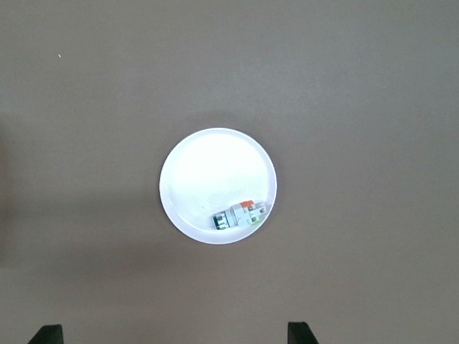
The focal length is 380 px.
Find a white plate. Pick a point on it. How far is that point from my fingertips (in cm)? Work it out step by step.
Where the fingertips would meet: at (175, 330), depth ≈ 16.4 cm
White plate: at (216, 170), depth ≈ 60.9 cm
Ahead = object depth - fingertip depth = 60.9 - 16.4 = 44.5 cm
Right of the fingertips ≈ 3.6 cm
Down from the fingertips ≈ -9.4 cm
Distance = √(ahead² + right² + down²) = √(44.5² + 3.6² + (-9.4)²) = 45.6 cm
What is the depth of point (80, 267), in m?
0.64
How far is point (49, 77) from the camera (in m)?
0.59
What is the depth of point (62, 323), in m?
0.65
